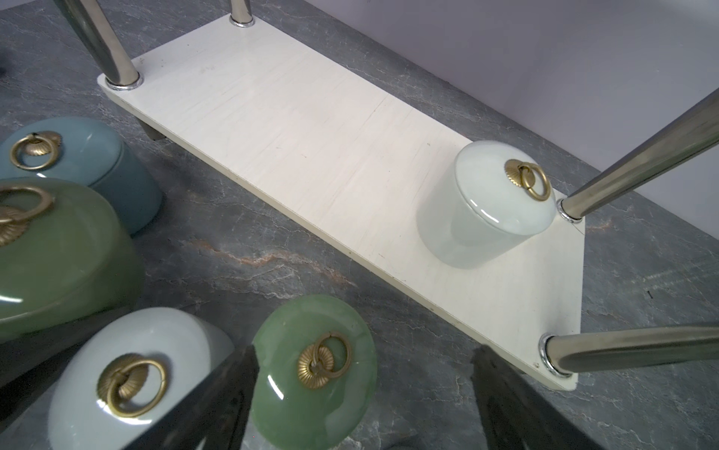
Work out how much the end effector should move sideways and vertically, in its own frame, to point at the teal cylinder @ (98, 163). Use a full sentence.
To line the gripper up with the teal cylinder @ (98, 163) in its own frame, it should move 20.2 cm left and 3.8 cm up.
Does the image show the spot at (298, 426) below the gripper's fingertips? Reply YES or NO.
YES.
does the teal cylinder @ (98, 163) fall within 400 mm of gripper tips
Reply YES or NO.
YES
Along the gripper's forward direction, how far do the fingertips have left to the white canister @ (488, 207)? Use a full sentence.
The forward distance from the fingertips along the tool axis to the white canister @ (488, 207) is 8.5 cm.
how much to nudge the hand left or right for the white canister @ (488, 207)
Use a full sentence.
The lateral move that lines the hand up with the white canister @ (488, 207) is 7.9 cm right.
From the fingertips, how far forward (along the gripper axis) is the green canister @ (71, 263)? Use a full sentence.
The along-axis distance from the fingertips to the green canister @ (71, 263) works out to 5.1 cm.
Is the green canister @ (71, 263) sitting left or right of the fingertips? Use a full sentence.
From the hand's current position, the green canister @ (71, 263) is to the left.
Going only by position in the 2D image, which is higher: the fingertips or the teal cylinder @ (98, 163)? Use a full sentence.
The teal cylinder @ (98, 163) is higher in the 2D image.
